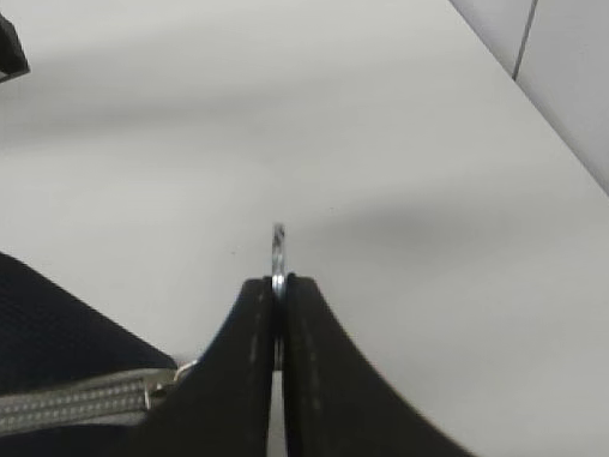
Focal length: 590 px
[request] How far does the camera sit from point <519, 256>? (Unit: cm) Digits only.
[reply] 34.1
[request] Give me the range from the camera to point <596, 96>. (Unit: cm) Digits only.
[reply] 36.4
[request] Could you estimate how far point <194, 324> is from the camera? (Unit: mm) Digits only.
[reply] 321
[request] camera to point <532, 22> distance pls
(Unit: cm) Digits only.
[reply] 41.6
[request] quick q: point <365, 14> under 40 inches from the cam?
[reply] Yes
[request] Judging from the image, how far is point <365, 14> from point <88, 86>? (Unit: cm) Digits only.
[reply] 24.6
